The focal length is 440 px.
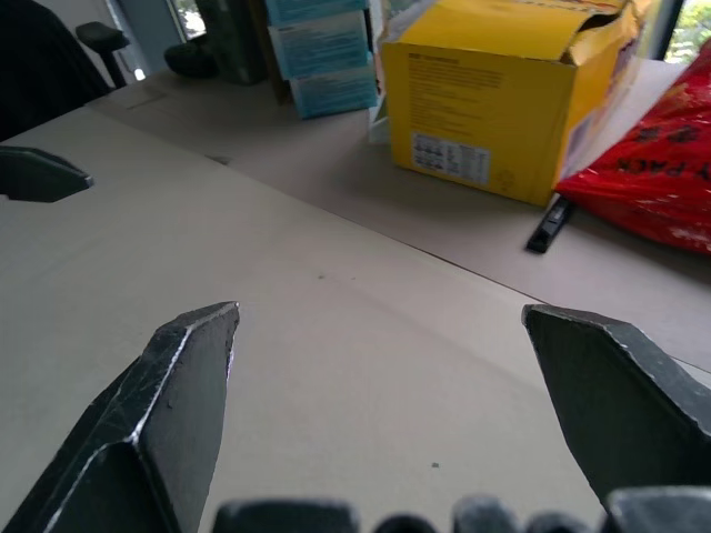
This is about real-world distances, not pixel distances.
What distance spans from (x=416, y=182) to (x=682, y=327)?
0.21 meters

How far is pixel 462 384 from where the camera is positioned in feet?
0.74

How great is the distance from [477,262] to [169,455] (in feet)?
0.83

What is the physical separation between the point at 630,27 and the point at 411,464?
34.5 centimetres

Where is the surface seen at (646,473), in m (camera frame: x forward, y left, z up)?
(0.065, -0.044, -0.032)

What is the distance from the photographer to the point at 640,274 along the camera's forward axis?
0.859ft

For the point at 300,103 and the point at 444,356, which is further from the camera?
the point at 300,103

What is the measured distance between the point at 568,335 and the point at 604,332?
1.2 cm

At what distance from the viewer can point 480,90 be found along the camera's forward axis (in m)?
0.30

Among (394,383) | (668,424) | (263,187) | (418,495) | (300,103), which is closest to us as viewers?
(668,424)

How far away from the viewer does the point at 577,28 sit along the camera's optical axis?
286 millimetres

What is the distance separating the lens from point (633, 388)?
0.220 ft

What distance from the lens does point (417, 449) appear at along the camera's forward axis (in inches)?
7.99

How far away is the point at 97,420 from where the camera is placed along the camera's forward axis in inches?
2.38

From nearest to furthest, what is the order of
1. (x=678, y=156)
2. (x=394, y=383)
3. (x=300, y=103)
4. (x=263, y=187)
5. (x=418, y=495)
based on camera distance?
(x=418, y=495) → (x=394, y=383) → (x=678, y=156) → (x=263, y=187) → (x=300, y=103)

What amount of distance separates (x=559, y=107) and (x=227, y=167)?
29.7 cm

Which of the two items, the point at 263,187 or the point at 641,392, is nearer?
the point at 641,392

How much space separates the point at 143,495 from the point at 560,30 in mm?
337

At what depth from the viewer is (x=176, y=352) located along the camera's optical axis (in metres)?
0.07

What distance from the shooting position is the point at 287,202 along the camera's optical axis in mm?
369

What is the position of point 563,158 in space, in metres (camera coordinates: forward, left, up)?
(0.304, -0.146, 0.074)

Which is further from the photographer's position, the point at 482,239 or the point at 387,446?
the point at 482,239

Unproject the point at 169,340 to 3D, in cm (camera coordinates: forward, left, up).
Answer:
(7.5, 3.2, -1.3)
